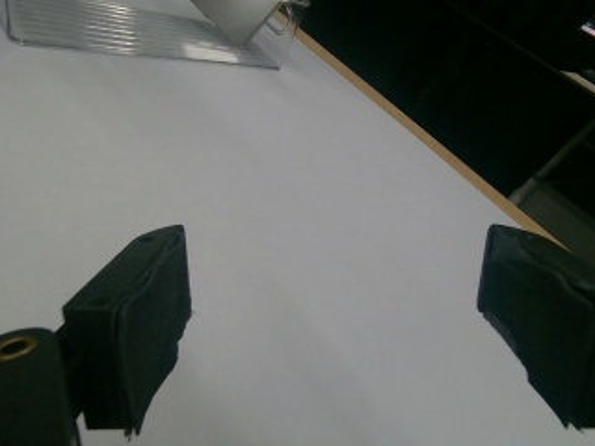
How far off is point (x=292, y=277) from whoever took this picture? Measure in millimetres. Depth: 230 mm.
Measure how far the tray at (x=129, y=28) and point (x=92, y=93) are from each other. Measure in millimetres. Around 123 mm, point to point.
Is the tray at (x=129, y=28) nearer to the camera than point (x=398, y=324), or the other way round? Point (x=398, y=324), I think.
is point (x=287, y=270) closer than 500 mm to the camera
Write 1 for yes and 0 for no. 1
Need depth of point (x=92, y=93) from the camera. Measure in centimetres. Around 27.2 cm.
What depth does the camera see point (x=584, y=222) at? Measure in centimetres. Close to 149.3 cm.
